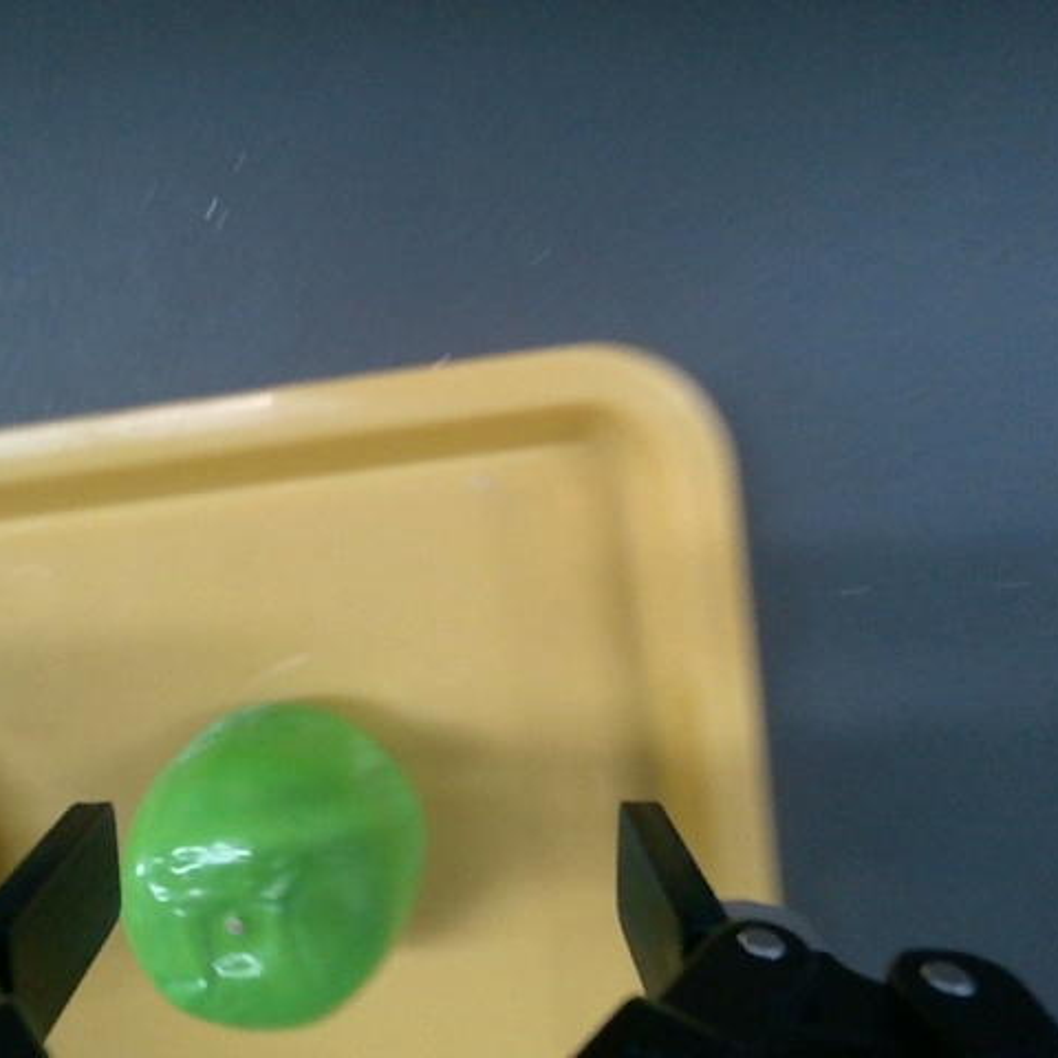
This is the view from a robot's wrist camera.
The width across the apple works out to 7 centimetres.
